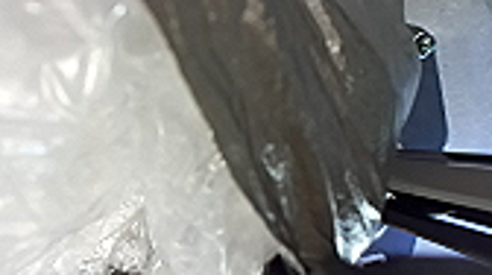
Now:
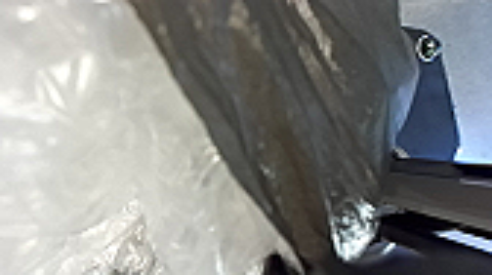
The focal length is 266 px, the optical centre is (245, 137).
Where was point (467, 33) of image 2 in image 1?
[461, 33]
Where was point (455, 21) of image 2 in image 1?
[451, 20]
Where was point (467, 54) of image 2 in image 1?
[459, 53]
